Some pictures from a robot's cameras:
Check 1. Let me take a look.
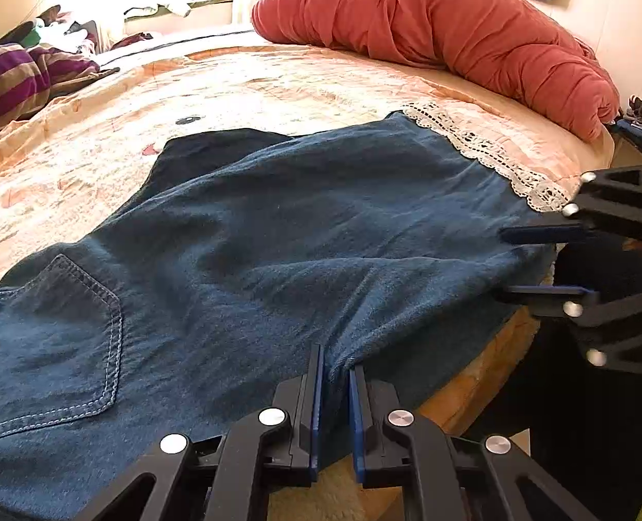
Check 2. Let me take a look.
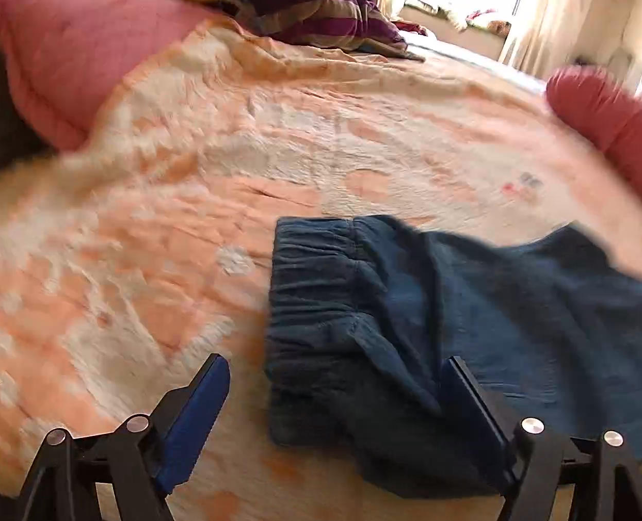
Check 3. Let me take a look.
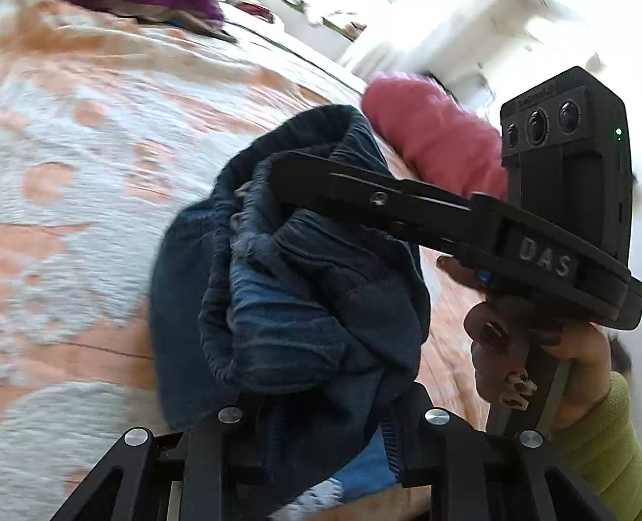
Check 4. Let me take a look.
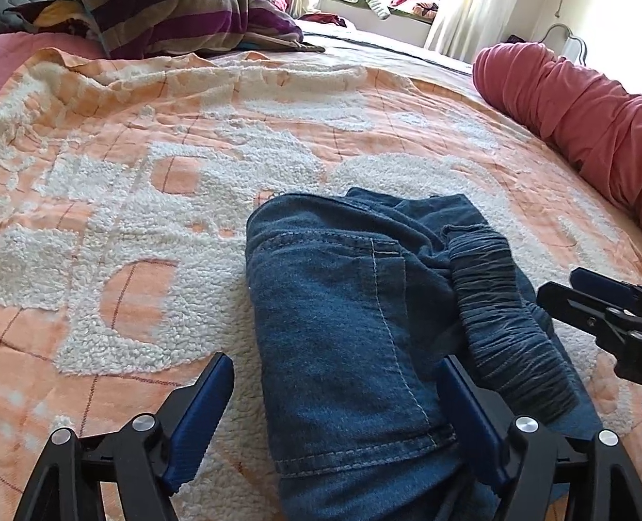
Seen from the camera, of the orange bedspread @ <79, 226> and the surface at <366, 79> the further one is the surface at <366, 79>.
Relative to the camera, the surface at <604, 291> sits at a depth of 16.0 cm.
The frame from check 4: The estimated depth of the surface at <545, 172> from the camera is 45.9 cm.
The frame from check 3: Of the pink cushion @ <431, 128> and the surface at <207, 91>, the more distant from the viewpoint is the pink cushion @ <431, 128>.
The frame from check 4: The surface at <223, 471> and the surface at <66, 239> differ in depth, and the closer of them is the surface at <223, 471>.
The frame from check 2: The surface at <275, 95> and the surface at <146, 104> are 19.3 cm apart.
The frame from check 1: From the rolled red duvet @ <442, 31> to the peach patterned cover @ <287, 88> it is 46.0 cm.
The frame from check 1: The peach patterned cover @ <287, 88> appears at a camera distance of 44.4 cm.
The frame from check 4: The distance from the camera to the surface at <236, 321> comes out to 16.1 cm.
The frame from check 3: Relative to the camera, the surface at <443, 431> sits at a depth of 6.7 cm.
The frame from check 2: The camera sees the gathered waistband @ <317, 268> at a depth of 13.6 cm.
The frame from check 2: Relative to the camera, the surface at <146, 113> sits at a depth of 27.7 cm.
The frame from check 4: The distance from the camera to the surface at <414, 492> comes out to 7.3 cm.
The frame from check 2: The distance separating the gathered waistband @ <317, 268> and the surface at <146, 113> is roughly 28.5 cm.
